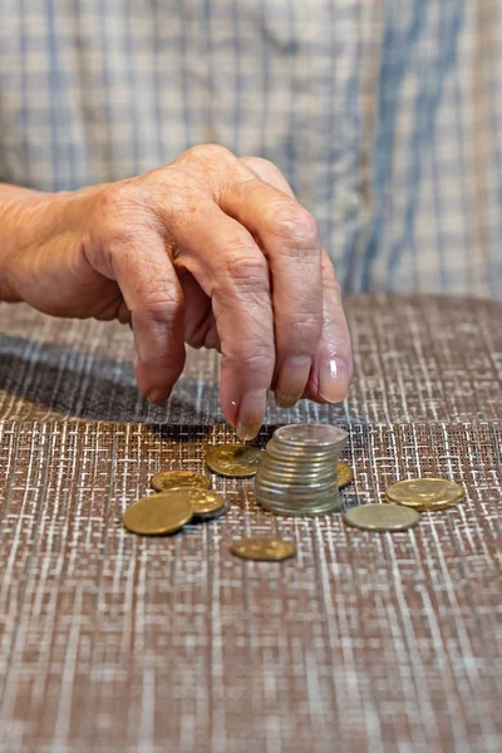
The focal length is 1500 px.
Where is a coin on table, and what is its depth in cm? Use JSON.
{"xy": [382, 517], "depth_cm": 43.5}
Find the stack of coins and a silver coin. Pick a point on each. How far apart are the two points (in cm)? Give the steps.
Stack of coins: pixel (300, 469), depth ≈ 44.2 cm
Silver coin: pixel (310, 434), depth ≈ 45.4 cm
Offset across the image ≈ 1.0 cm
Depth offset = 45.4 − 44.2 = 1.2 cm
Distance = √(offset across the image² + depth offset²) = √(1.0² + 1.2²) = 1.6 cm
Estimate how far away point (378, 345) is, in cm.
59.1
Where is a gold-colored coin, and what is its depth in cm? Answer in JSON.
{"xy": [426, 493], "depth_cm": 44.8}
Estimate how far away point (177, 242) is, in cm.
48.3
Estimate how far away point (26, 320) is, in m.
0.630
